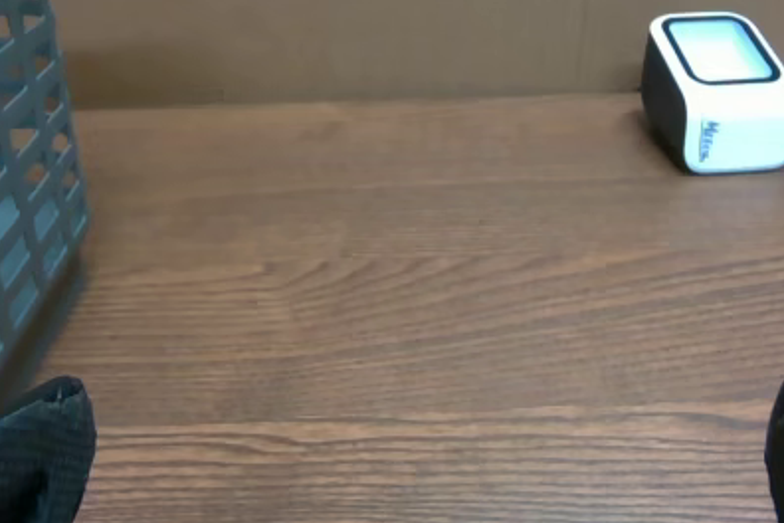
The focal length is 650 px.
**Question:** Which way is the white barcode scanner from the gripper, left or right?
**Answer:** right

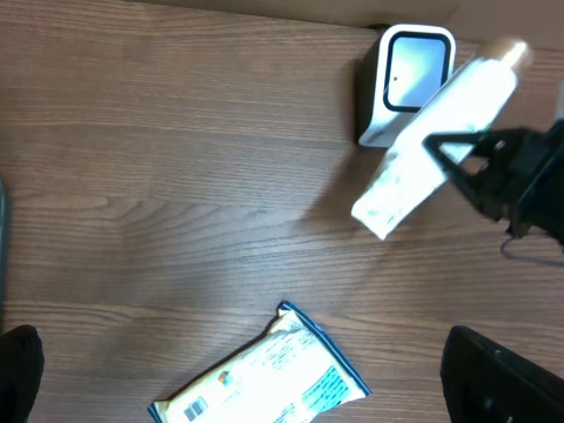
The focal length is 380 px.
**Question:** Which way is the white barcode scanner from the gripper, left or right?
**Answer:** right

